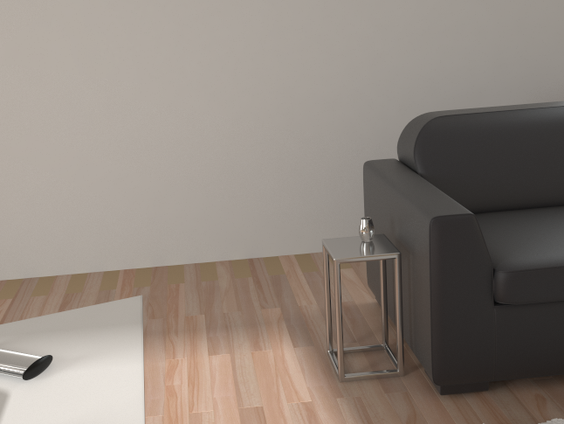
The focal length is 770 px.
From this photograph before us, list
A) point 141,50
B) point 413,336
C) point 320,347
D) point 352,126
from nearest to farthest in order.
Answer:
point 413,336, point 320,347, point 141,50, point 352,126

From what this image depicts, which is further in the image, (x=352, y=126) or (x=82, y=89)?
(x=352, y=126)

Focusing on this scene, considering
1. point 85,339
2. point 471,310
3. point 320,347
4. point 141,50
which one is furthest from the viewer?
point 141,50

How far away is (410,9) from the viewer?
3.95m

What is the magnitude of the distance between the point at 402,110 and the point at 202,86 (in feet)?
3.51

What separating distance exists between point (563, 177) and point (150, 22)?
2059 mm

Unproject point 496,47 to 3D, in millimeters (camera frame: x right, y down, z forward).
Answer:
(1123, -864, 4069)

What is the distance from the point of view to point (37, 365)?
1.48 m

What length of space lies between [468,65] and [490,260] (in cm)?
177

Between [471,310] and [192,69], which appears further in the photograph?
[192,69]

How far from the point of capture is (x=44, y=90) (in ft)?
12.5

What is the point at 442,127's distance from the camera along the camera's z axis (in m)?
3.21

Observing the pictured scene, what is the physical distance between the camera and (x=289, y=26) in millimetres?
3890

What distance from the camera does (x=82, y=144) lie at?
12.8 feet

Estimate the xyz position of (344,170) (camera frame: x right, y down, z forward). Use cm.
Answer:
(33, -23, 413)

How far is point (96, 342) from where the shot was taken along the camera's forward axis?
163cm

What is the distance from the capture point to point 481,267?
2.59 m

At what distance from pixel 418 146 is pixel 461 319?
822mm

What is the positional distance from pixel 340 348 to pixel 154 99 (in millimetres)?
1737

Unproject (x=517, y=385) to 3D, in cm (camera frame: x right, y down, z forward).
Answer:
(81, 59, 280)

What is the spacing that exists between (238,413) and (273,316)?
807 millimetres

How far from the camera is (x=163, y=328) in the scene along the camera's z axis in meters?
3.37

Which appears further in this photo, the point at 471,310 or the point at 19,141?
the point at 19,141
